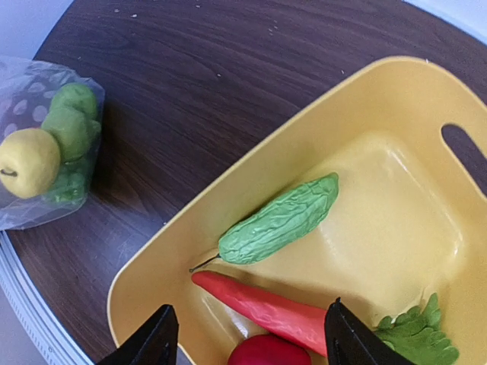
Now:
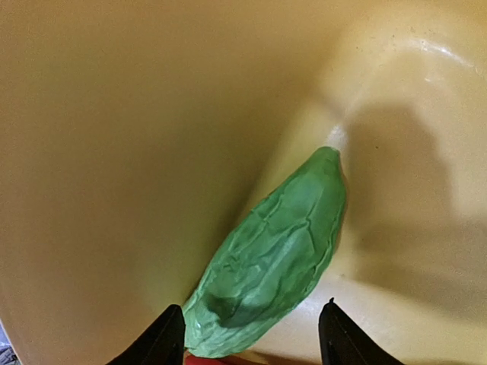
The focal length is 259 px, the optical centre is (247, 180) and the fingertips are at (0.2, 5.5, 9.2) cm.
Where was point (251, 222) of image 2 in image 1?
[303, 188]
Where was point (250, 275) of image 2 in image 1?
[299, 207]
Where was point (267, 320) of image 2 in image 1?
[293, 235]
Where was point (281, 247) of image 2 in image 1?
[315, 200]
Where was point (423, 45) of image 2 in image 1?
[388, 151]
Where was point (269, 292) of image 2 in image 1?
[305, 217]
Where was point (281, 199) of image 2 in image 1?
[319, 183]
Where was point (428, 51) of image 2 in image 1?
[389, 154]
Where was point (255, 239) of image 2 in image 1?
[305, 194]
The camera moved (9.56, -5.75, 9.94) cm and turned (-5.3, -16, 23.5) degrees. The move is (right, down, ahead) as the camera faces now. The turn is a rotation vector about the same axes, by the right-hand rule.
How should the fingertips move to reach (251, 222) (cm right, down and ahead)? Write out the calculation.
Match in image 1: (303, 188)
Lens distortion: small
Without the rotation = (303, 188) rotated by (5.3, 16, -23.5) degrees = (377, 123)
Disparity in x = 377 - 251 = 126 px
Pixels from centre = 377 - 247 = 130 px
Depth = (focal length * move right - pixels from centre * move ahead) / disparity = (259 * 9.56 - 130 * 9.94) / 126 = (2476.04 - 1292.2) / 126 = 1183.84 / 126 = 9.4 cm
Right of the camera = (x - centre x) * depth / focal length = (251 - 247) * 9.4 / 259 = 0.1 cm
Down from the camera = (y - centre y) * depth / focal length = (222 - 180) * 9.4 / 259 = 1.5 cm
From the fingertips = (right, down, depth) - fingertips = (0.1, 1.5, 9.4) - (0.2, 5.5, 9.2) = (-0.1, -4.0, 0.2) cm
Between the fingers? no
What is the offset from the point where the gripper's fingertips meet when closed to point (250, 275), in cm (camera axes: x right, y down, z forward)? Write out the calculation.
Match in image 1: (299, 207)
Lens distortion: small
Without the rotation = (299, 207) rotated by (5.3, 16, -23.5) degrees = (381, 144)
Disparity in x = 381 - 250 = 131 px
Pixels from centre = 381 - 247 = 134 px
Depth = (focal length * move right - pixels from centre * move ahead) / disparity = (259 * 9.56 - 134 * 9.94) / 131 = (2476.04 - 1331.96) / 131 = 1144.08 / 131 = 8.7 cm
Right of the camera ~ 0.1 cm
Down from the camera ~ 3.4 cm
From the fingertips = (right, down, depth) - fingertips = (0.1, 3.4, 8.7) - (0.2, 5.5, 9.2) = (-0.1, -2.1, -0.5) cm
Between the fingers? no
